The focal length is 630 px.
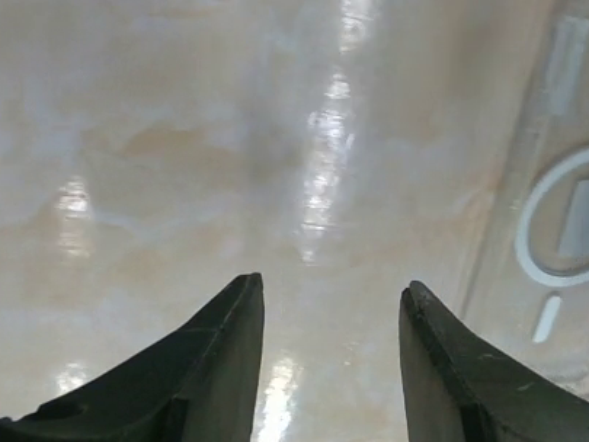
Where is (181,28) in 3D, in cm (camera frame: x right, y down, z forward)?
(-2.8, -4.7, 15.5)

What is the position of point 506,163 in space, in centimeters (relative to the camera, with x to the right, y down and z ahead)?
(6.8, -1.8, 19.7)

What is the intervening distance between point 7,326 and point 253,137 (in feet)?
0.283

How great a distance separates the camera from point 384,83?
175 millimetres

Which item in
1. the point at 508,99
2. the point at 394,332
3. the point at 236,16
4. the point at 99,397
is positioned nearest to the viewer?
the point at 99,397

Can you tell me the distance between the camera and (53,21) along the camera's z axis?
14.7 centimetres

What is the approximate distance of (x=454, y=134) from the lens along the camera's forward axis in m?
0.188

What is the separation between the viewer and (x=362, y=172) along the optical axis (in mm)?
186

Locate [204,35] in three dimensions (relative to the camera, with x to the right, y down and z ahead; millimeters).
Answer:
(-22, -46, 157)

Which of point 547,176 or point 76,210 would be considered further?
point 547,176

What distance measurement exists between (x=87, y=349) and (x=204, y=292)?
38mm

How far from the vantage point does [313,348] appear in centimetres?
21.0

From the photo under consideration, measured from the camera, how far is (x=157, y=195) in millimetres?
173

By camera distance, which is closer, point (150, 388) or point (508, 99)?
point (150, 388)

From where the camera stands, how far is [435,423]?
95mm

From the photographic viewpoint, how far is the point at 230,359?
100 mm

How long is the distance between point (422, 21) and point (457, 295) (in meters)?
0.096

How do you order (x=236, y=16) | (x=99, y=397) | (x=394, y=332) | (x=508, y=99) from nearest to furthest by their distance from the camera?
(x=99, y=397), (x=236, y=16), (x=508, y=99), (x=394, y=332)

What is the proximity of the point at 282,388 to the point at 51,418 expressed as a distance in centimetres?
14.9

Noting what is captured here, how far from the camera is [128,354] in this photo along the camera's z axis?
0.192m

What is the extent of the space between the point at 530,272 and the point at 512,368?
0.457 ft

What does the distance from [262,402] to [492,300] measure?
8.8 cm

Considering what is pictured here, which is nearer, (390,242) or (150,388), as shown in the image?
(150,388)
